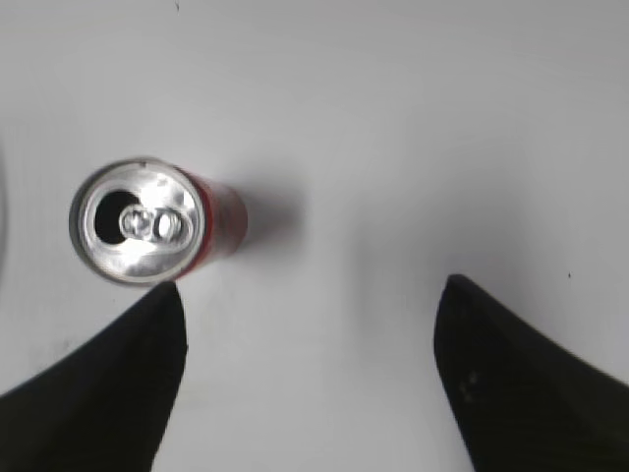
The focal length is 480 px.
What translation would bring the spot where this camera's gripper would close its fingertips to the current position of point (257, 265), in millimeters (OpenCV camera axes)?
(-39, 8, 210)

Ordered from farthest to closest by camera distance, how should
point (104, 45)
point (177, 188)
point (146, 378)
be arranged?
point (104, 45)
point (177, 188)
point (146, 378)

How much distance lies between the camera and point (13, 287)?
1.072ft

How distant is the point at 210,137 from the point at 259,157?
0.036 metres

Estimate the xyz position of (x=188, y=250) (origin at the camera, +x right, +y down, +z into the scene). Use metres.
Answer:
(-0.051, 0.013, 0.193)

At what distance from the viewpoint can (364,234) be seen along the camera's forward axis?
1.094 feet

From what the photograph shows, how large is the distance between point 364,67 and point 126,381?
286mm

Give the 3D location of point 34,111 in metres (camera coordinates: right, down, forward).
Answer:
(-0.188, -0.071, 0.325)

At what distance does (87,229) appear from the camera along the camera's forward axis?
19.0 centimetres

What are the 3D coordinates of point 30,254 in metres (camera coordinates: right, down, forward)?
(-0.192, 0.024, 0.327)

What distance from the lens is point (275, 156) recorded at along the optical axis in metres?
0.330

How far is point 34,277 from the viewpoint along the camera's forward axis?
1.073ft

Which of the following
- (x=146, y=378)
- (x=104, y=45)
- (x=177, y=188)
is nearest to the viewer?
(x=146, y=378)

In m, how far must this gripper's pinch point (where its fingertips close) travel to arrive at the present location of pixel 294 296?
0.214

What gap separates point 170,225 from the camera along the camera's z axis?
0.638 feet

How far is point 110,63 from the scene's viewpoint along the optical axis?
326mm

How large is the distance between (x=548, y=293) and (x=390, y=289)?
111mm

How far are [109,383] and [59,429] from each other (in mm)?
16

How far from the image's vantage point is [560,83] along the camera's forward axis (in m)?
0.336

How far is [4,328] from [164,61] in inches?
8.27

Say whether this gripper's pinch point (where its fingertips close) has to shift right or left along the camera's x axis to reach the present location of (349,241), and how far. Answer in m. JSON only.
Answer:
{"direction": "right", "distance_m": 0.024}

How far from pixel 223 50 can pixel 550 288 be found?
0.279 meters

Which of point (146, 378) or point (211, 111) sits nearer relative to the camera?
point (146, 378)

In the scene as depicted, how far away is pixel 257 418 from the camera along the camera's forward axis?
0.334 m

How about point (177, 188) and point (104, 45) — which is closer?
point (177, 188)

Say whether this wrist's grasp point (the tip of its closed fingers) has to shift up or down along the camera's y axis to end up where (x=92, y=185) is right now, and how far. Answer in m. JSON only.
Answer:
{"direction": "up", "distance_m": 0.038}

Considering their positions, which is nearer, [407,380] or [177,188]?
[177,188]
